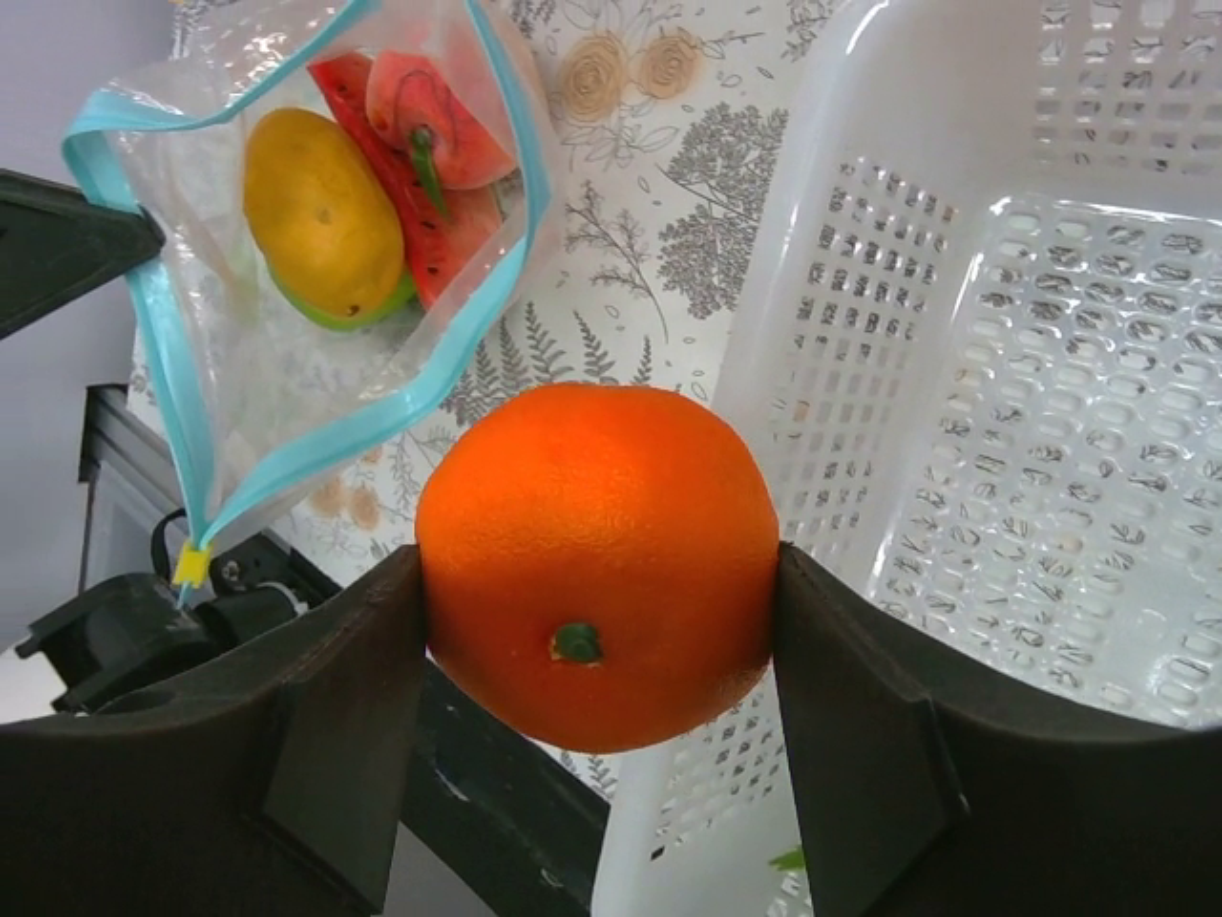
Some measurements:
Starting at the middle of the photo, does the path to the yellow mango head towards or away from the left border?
towards

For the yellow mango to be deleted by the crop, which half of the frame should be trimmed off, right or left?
left

